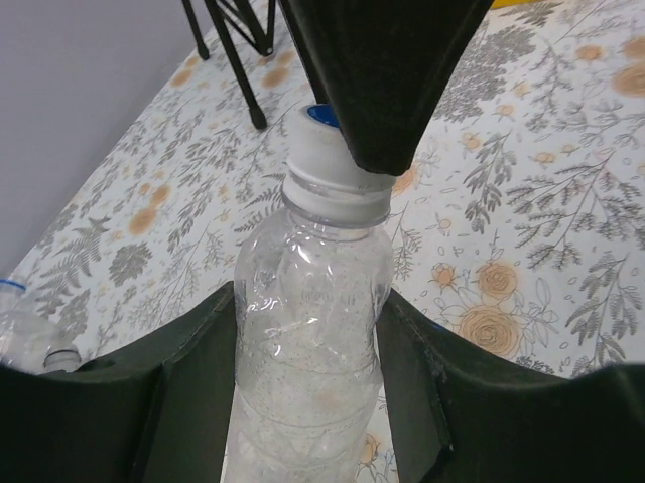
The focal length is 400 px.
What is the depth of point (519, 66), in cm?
38.9
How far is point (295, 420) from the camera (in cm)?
12.4
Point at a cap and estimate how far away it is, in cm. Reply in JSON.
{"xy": [328, 186], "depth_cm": 10.4}
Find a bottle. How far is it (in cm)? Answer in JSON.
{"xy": [314, 269], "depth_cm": 11.3}
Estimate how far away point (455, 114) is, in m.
0.389
